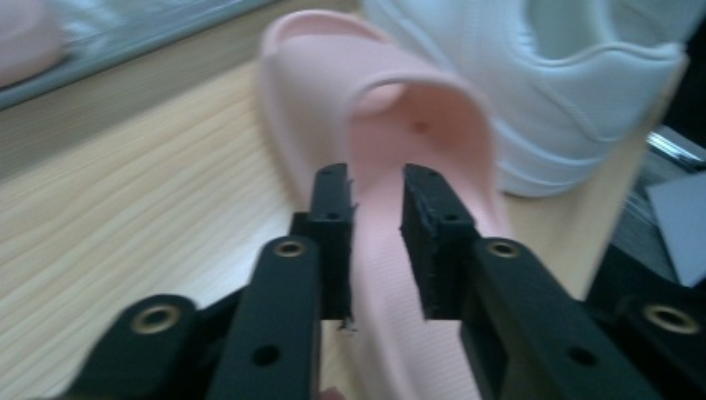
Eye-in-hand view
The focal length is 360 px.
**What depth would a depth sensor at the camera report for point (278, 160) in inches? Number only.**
8.3

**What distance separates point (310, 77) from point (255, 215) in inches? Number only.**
3.0

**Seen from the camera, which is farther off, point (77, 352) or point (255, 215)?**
point (255, 215)

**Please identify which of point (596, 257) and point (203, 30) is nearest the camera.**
point (596, 257)

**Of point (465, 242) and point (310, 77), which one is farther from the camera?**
point (310, 77)

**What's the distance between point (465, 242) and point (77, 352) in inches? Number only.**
6.1

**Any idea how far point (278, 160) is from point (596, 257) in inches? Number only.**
7.9

